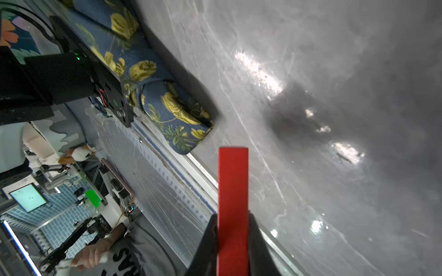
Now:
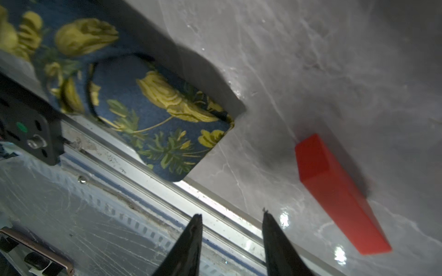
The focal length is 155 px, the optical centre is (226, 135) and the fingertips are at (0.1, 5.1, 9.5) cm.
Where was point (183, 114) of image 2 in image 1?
[181, 118]
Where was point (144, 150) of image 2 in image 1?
[164, 132]
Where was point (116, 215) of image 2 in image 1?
[156, 168]
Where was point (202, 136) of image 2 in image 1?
[193, 131]
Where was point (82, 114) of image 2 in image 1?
[138, 108]
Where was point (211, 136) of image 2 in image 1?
[198, 132]
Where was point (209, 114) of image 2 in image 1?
[195, 120]
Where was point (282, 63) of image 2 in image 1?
[242, 95]
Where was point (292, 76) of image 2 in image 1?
[248, 104]
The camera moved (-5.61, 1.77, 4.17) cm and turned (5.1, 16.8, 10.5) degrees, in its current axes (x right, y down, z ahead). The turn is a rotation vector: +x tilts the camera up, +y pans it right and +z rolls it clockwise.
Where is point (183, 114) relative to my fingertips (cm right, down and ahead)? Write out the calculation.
Same point in image 1: (181, 118)
Lens distortion: small
With the camera's turn undone = (181, 118) rotated by (-5.1, -16.8, -10.5) degrees = (124, 145)
Parallax in x = 124 − 183 = -59 px
Pixels from centre = 124 − 226 = -102 px
Depth = (focal length × move right − pixels from centre × move ahead) ÷ parallax = (155 × (-5.61) − (-102) × 4.17) ÷ (-59) = (-869.55 − (-425.34)) ÷ (-59) = -444.21 ÷ (-59) = 7.5 cm
Right of the camera = (x − centre x) × depth ÷ focal length = (183 − 226) × 7.5 ÷ 155 = -2.1 cm
Down from the camera = (y − centre y) × depth ÷ focal length = (114 − 135) × 7.5 ÷ 155 = -1.0 cm
Offset = (right, down, depth) − fingertips = (-2.1, -1.0, 7.5) − (0.1, 5.1, 9.5) = (-2.2, -6.1, -2.0) cm
Is that point where the fingertips would close? no
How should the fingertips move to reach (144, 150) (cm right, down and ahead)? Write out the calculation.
Same point in image 1: (164, 132)
Lens distortion: small
With the camera's turn undone = (164, 132) rotated by (-5.1, -16.8, -10.5) degrees = (104, 165)
Parallax in x = 104 − 144 = -40 px
Pixels from centre = 104 − 226 = -122 px
Depth = (focal length × move right − pixels from centre × move ahead) ÷ parallax = (155 × (-5.61) − (-122) × 4.17) ÷ (-40) = (-869.55 − (-508.74)) ÷ (-40) = -360.81 ÷ (-40) = 9.0 cm
Right of the camera = (x − centre x) × depth ÷ focal length = (144 − 226) × 9.0 ÷ 155 = -4.8 cm
Down from the camera = (y − centre y) × depth ÷ focal length = (150 − 135) × 9.0 ÷ 155 = 0.9 cm
Offset = (right, down, depth) − fingertips = (-4.8, 0.9, 9.0) − (0.1, 5.1, 9.5) = (-4.9, -4.2, -0.5) cm
Is that point where the fingertips would close? no
